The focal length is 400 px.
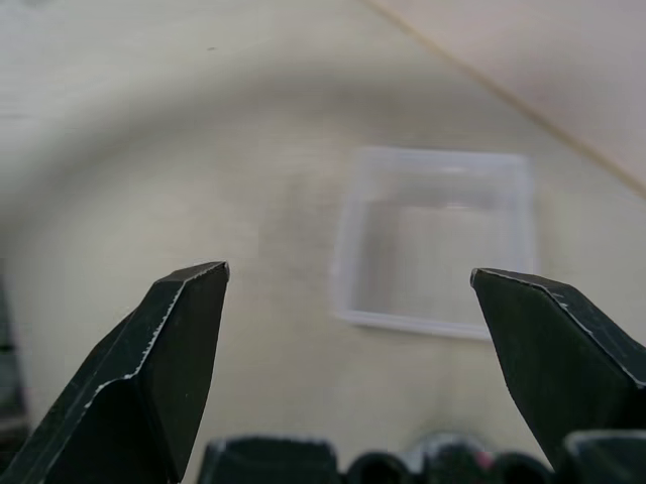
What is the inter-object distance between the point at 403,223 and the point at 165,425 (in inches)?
8.60

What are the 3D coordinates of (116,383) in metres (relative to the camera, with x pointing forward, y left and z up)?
(0.057, 0.029, -0.020)

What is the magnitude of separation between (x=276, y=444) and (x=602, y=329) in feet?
0.180

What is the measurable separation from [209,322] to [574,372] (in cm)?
7.0

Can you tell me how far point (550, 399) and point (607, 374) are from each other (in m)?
0.015

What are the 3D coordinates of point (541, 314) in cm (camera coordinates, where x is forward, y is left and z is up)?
(7.4, -4.2, -1.4)

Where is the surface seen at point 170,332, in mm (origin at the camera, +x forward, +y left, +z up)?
(66, 24, -15)

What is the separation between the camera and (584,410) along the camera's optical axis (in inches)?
2.52

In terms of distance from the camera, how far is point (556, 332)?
0.070m

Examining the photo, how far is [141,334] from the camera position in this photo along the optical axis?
6.3cm

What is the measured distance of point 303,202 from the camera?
278mm

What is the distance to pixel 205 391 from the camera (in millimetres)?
82

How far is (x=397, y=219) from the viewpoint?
26.4 centimetres

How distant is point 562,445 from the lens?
0.225 ft

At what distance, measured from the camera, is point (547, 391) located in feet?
0.240

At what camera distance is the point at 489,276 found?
9.6 centimetres

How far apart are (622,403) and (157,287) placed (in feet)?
0.255
